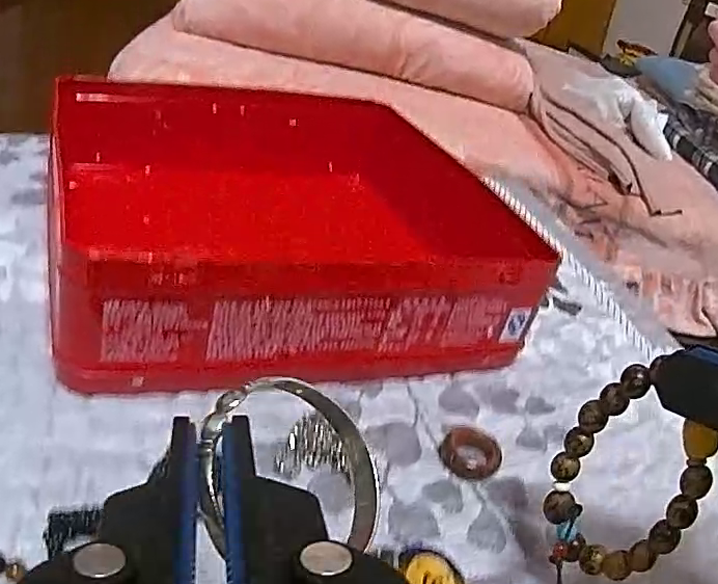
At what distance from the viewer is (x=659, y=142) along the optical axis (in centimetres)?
115.6

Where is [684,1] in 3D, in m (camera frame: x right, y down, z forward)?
(1.665, -1.337, 2.587)

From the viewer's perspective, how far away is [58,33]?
2391 mm

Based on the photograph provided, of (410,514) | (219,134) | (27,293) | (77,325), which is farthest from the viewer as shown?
(219,134)

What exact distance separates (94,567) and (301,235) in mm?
345

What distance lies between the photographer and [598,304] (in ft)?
1.455

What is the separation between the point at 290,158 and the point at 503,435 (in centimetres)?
26.9

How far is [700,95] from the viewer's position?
124.8 cm

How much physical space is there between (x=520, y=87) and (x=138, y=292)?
0.984 meters

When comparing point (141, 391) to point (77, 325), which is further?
point (141, 391)

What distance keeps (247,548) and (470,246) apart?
332mm

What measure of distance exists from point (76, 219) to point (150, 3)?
3407 millimetres

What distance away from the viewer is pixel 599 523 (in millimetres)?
268

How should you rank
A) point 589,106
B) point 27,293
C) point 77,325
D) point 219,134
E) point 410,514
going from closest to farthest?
point 77,325 < point 410,514 < point 27,293 < point 219,134 < point 589,106

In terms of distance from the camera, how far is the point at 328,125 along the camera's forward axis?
469 mm

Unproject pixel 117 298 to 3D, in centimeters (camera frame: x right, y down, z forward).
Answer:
(-8.8, 0.3, 22.2)

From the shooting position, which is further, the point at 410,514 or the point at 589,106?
the point at 589,106

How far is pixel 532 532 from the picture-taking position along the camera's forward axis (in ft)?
0.831

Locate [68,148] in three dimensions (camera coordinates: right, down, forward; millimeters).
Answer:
(-193, -98, 391)

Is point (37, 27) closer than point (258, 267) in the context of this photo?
No

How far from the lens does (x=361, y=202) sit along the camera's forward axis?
18.69 inches

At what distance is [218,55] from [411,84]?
1.080 feet

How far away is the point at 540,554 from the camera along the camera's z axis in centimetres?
24.4
